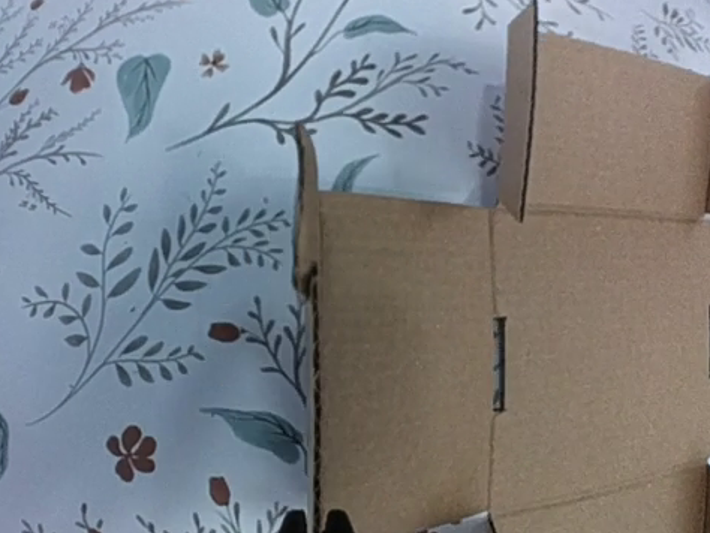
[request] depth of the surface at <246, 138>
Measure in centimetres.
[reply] 16.2 centimetres
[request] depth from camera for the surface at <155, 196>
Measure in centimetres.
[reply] 15.4 centimetres
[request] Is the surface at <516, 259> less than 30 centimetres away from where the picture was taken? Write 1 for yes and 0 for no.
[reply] 1
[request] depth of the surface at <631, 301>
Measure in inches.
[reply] 6.6 inches
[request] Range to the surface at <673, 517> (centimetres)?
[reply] 16.4 centimetres
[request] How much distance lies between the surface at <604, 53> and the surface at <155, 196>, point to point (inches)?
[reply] 6.3 inches
